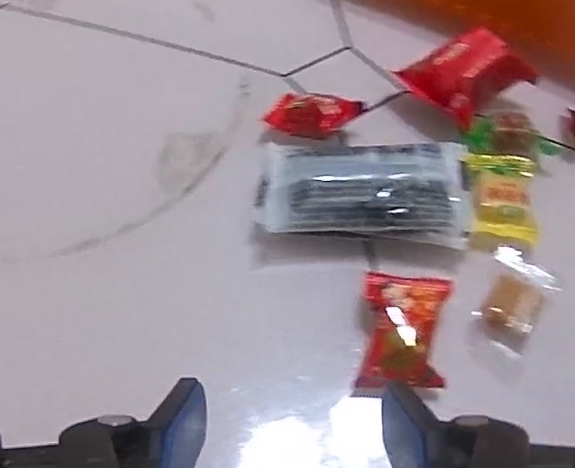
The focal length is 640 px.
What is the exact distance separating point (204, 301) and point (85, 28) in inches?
7.91

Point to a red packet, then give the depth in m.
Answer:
(404, 330), 0.223 m

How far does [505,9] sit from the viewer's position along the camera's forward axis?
13.67 inches

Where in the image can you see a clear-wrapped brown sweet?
(515, 300)

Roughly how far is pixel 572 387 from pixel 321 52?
21.8cm

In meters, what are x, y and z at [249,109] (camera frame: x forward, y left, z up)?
(0.314, 0.019, 0.062)

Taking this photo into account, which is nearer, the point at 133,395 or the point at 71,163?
the point at 133,395

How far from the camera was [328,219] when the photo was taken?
0.826ft

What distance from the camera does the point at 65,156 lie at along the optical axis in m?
0.294

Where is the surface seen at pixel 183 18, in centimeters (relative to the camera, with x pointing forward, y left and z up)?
(35.8, 6.1, 12.7)

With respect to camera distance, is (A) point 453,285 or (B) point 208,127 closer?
(A) point 453,285

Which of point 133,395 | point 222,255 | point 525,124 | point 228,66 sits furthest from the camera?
point 228,66

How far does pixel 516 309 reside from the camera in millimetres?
238

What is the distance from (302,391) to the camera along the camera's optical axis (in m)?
0.230

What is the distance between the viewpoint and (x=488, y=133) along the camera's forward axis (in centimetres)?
28.7

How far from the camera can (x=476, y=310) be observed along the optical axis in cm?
25.1

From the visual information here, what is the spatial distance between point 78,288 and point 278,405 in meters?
0.095

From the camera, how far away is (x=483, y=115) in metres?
0.317

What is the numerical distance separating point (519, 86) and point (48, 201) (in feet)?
0.833
